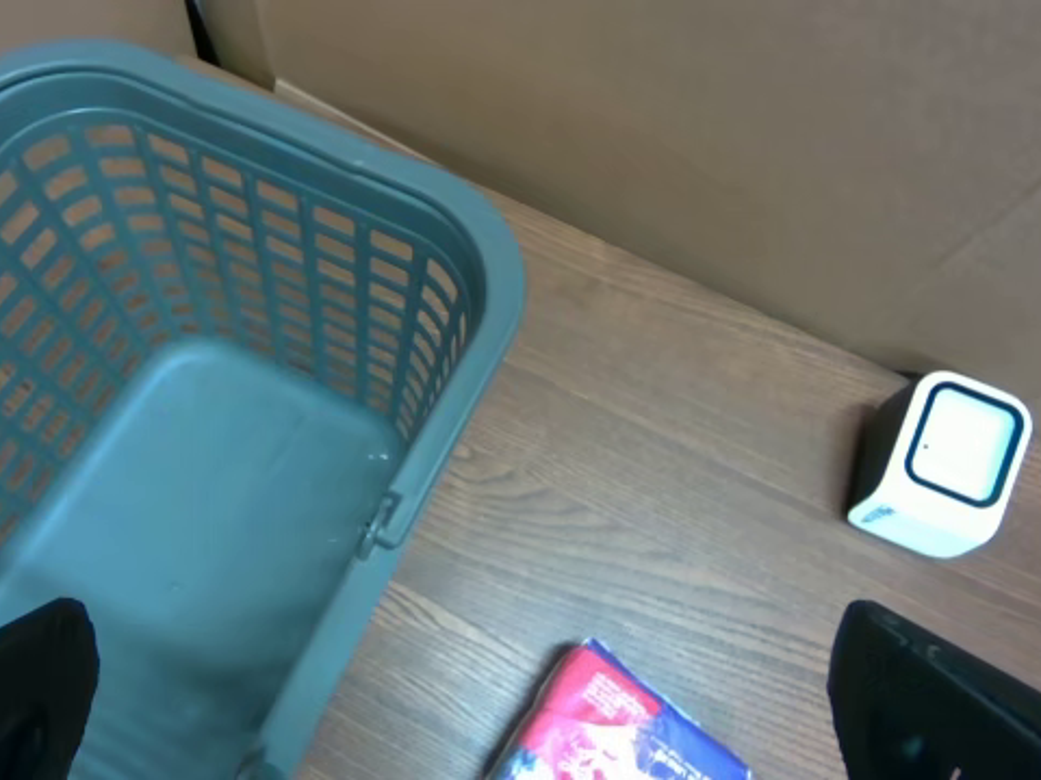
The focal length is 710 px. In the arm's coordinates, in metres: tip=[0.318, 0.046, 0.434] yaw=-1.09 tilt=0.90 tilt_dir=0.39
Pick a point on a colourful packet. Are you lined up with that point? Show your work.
Colourful packet: pixel (601, 733)
Going straight down, the gripper lands at: (379, 707)
Error right in the image: about 0.139 m
Error up in the image: about -0.016 m
Image right, in the arm's axes = (cos(yaw), sin(yaw)) = (cos(-1.09), sin(-1.09)) = (0.462, -0.887)
Image up, in the arm's axes = (-sin(yaw), cos(yaw)) = (0.887, 0.462)
Move = error right * image right + error up * image up = 0.139 * (0.462, -0.887) + (-0.016) * (0.887, 0.462) = (0.050, -0.131) m
Goal = tip + move = (0.318, 0.046) + (0.050, -0.131) = (0.368, -0.085) m
Distance to move = sqrt(0.050^2 + (-0.131)^2) = 0.140 m
Lined up (within 0.02 m)? 0.140 >= 0.02, so no
